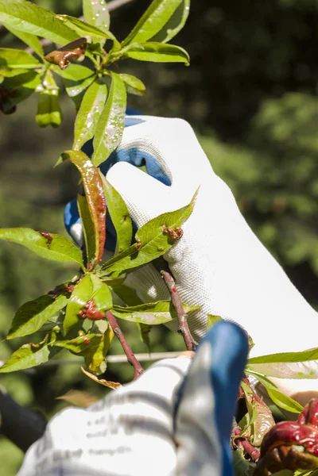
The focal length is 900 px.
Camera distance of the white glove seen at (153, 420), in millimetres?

Its depth is about 504 millimetres.

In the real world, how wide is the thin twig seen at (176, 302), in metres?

Something like 0.007 metres.

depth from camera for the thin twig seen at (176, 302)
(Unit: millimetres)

I'd estimate 663 millimetres.

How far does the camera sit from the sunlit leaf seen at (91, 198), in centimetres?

Roughly 65.0 centimetres from the viewpoint.

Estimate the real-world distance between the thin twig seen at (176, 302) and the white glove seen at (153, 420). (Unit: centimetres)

Estimated: 16.9 centimetres.

